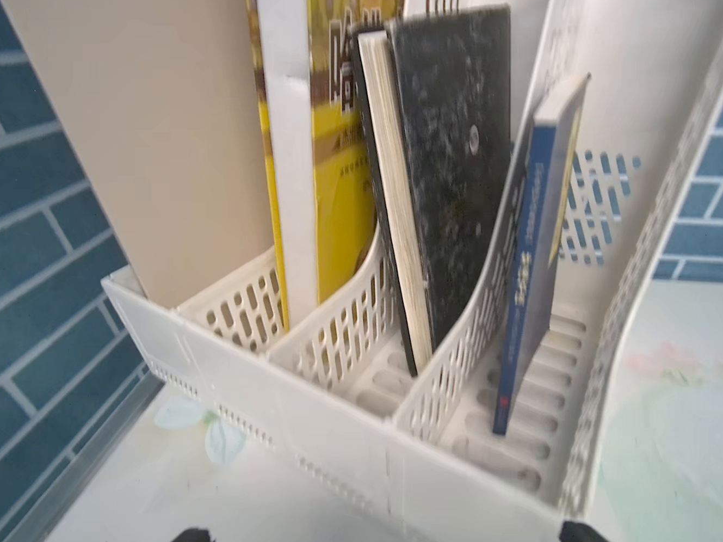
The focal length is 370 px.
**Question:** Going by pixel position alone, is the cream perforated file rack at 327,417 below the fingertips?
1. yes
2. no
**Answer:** 2.

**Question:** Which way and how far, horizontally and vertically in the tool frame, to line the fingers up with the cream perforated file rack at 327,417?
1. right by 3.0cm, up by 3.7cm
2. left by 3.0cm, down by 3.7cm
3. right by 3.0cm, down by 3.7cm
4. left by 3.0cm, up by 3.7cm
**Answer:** 2.

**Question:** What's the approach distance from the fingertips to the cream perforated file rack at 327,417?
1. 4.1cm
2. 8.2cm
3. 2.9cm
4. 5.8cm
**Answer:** 2.

